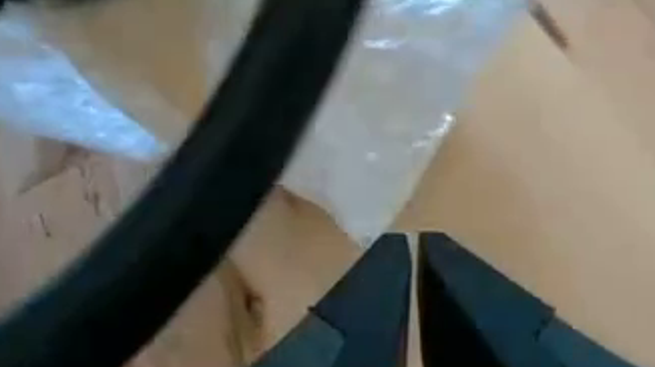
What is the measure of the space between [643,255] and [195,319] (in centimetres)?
14.7

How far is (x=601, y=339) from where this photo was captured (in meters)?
0.187

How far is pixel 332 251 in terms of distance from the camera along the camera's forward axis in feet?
0.732

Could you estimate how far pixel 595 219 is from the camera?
0.201 metres

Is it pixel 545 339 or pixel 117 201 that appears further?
pixel 117 201

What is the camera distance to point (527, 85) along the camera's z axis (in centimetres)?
22.8

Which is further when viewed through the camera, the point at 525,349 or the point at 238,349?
the point at 238,349

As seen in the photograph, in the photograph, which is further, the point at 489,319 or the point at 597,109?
the point at 597,109

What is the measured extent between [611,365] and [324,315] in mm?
31

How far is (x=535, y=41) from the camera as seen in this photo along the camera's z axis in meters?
0.234

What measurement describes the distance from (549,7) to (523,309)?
0.192 m

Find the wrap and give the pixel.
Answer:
(378, 185)

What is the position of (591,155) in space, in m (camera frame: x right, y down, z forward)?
(0.087, -0.009, 0.210)

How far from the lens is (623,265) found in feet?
0.633

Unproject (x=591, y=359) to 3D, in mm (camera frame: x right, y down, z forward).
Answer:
(26, 17, 63)

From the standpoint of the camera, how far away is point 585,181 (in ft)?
0.679

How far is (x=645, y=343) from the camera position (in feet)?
0.599

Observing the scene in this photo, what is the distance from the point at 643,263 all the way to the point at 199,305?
145mm
